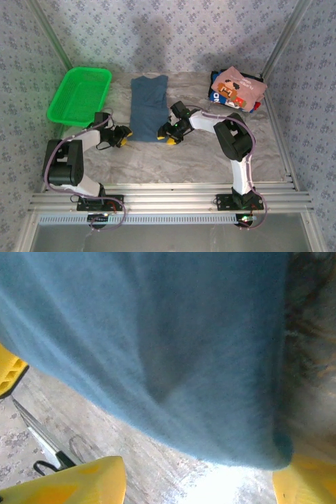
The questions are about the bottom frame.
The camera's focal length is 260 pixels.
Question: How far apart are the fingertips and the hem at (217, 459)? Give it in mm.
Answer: 8 mm

